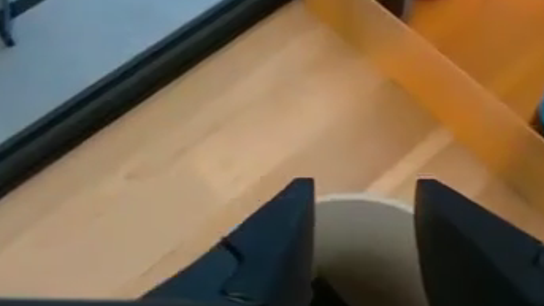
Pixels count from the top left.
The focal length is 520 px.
In the pointing direction, the distance still to close between the jaws and the orange tray at [478, 53] is 244 mm.
The lateral offset of the orange tray at [478, 53] from the gripper fingertips is 99 mm to the right.
